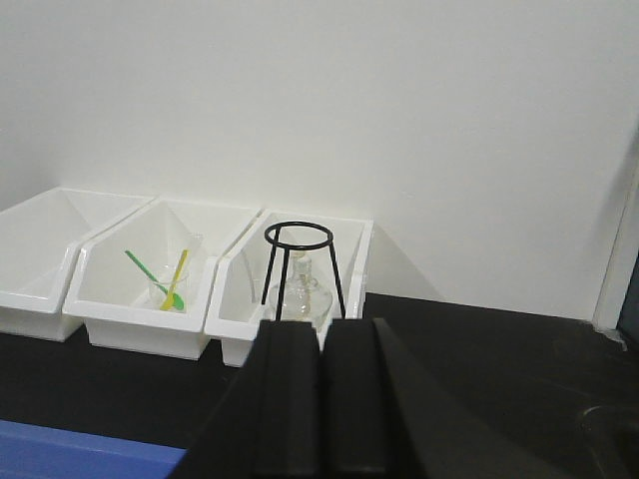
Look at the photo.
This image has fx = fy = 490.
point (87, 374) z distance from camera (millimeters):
518
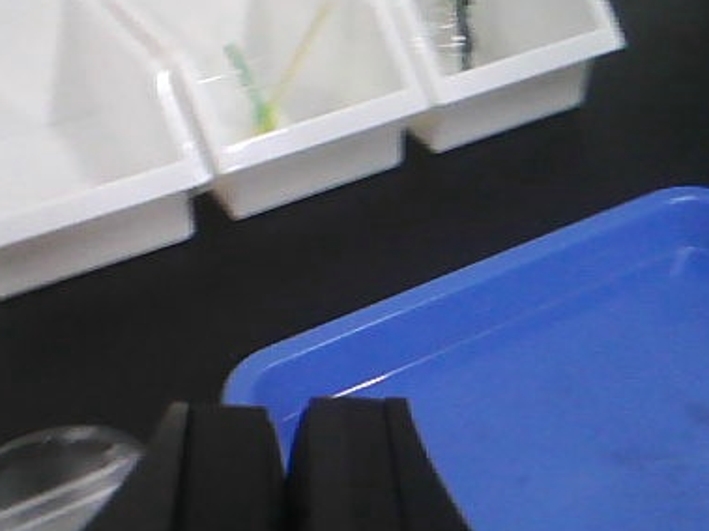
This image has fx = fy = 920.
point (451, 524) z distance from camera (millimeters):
92
